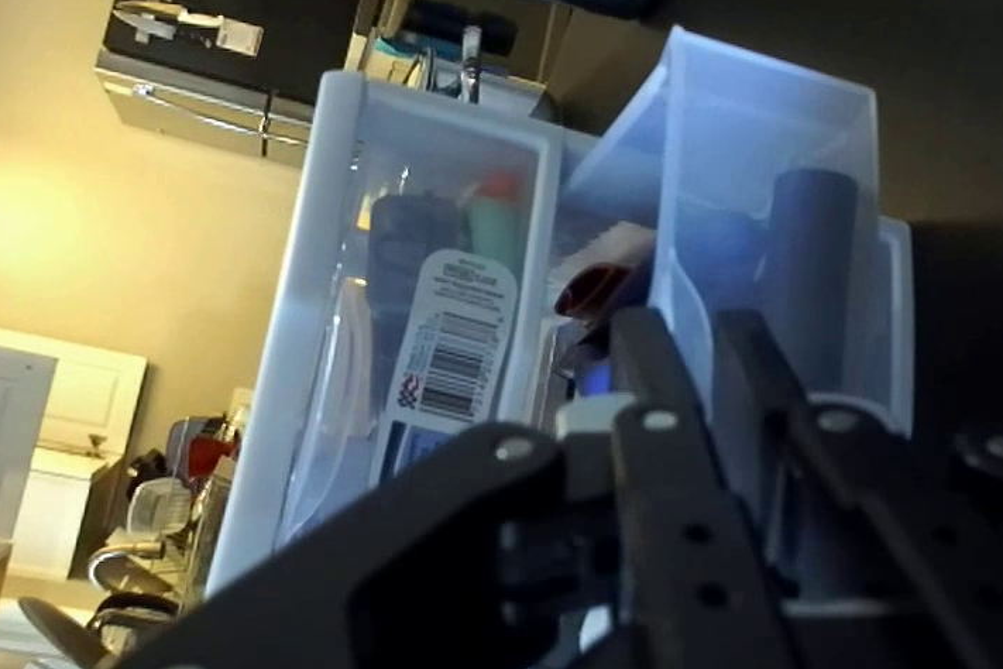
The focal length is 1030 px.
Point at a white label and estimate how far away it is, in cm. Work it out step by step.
Position in the image: (464, 302)
Edges: (399, 361), (495, 387)
Apparent size = sqrt((495 - 399)^2 + (387 - 361)^2) = 99 px
Physical size ≈ 2.9 cm
Distance = focal length * physical size / apparent size = 1030 * 2.9 / 99 = 30.2 cm
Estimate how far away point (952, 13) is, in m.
0.293
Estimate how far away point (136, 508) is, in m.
3.129
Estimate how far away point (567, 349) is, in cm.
30.5
